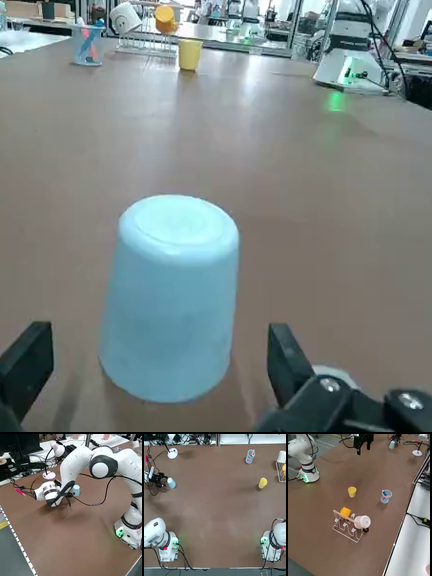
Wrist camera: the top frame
Query: What's the remaining forward stroke to the blue cup seen at <173, 300>?
Result: approx. 1.0 centimetres
Query: Lateral offset, tool tip to the blue cup seen at <173, 300>?
Result: 0.4 centimetres to the right
